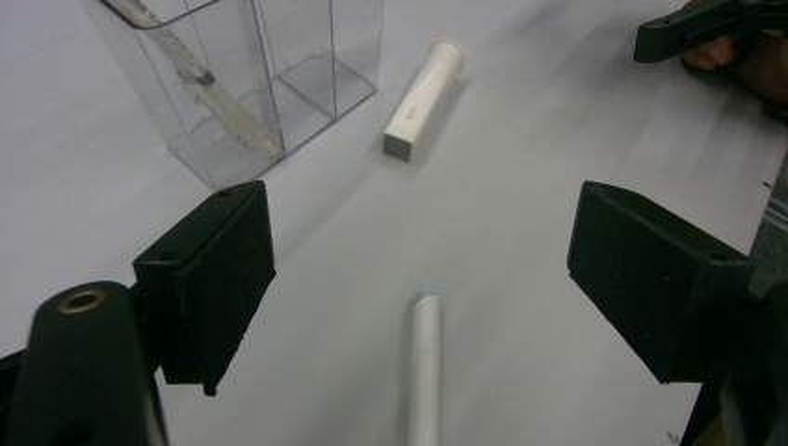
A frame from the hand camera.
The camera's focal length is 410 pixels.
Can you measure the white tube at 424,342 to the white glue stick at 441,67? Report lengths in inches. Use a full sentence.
The white tube at 424,342 and the white glue stick at 441,67 are 6.7 in apart.
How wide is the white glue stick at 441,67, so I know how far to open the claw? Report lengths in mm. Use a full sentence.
Edge to edge, the white glue stick at 441,67 spans 19 mm.
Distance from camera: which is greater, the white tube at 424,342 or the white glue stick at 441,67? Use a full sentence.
Of the white tube at 424,342 and the white glue stick at 441,67, the one farther from the camera is the white glue stick.
